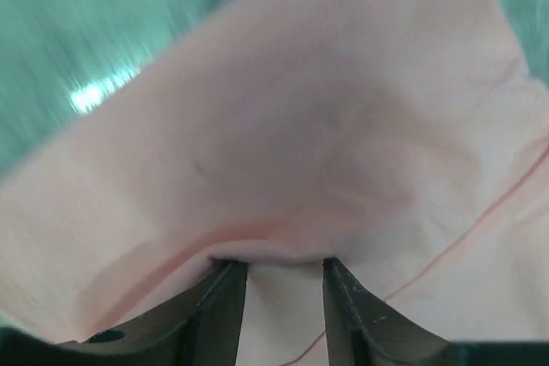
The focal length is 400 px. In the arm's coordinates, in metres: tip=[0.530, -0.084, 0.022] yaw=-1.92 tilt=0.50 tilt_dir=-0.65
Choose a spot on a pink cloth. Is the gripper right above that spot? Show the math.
Pink cloth: pixel (356, 114)
Spot straight below the gripper: (282, 260)
Offset right in the image: about 0.025 m
Offset up in the image: about 0.053 m
Image right, in the arm's axes = (cos(yaw), sin(yaw)) = (cos(-1.92), sin(-1.92)) = (-0.342, -0.940)
Image up, in the arm's axes = (-sin(yaw), cos(yaw)) = (0.940, -0.342)
Move = offset right * image right + offset up * image up = 0.025 * (-0.342, -0.940) + 0.053 * (0.940, -0.342) = (0.041, -0.042) m
New position = tip + move = (0.530, -0.084) + (0.041, -0.042) = (0.571, -0.126) m
Length of the move = sqrt(0.041^2 + (-0.042)^2) = 0.059 m
Lined up (within 0.02 m)? 0.059 >= 0.02, so no
